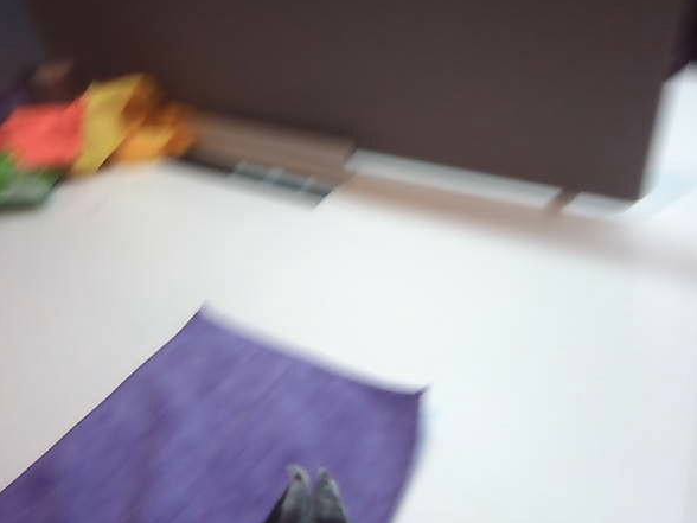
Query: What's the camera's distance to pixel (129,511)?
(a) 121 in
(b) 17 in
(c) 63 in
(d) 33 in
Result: (b)
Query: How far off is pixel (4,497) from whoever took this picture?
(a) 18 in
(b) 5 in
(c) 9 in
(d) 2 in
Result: (a)
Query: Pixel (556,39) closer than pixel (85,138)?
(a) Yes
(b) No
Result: (a)
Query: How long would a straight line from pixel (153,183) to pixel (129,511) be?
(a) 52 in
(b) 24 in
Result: (b)
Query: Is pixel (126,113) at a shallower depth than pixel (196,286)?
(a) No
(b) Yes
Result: (a)
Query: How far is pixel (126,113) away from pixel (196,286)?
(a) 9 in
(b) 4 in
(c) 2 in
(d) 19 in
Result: (d)
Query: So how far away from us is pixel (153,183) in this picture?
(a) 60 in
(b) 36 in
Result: (b)
